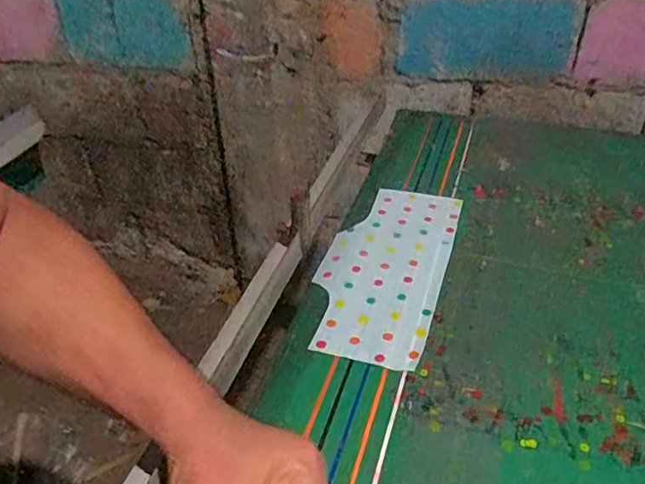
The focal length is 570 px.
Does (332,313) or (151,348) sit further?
(332,313)

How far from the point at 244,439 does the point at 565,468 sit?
25.1 centimetres

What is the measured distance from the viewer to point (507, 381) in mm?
490

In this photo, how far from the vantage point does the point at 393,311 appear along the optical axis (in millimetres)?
574

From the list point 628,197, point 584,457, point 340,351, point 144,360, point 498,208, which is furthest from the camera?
point 498,208

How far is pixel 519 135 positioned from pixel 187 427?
665 millimetres

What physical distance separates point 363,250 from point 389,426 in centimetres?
23.8

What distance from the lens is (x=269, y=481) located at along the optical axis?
336 mm

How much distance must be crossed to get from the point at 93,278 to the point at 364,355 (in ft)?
0.805

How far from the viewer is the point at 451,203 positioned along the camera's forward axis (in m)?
0.715

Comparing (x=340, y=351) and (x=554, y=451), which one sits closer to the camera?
(x=554, y=451)

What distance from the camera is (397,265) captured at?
2.081 ft

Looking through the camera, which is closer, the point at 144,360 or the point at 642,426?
the point at 144,360

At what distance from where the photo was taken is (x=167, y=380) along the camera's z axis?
1.265 ft

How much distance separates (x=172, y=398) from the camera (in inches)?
14.92

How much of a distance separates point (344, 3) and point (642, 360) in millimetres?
535

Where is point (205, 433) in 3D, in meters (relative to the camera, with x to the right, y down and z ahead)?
(-0.074, 0.122, 0.364)

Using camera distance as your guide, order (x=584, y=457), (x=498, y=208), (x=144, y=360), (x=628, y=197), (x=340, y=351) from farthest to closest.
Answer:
(x=498, y=208) → (x=628, y=197) → (x=340, y=351) → (x=584, y=457) → (x=144, y=360)

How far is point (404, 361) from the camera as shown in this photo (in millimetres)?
520

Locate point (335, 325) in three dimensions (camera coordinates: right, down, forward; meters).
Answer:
(0.013, 0.082, 0.561)

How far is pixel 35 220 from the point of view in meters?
0.418

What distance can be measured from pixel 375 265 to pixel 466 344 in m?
0.149

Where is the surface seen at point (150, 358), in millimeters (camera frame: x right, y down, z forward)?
(-118, 80, 394)
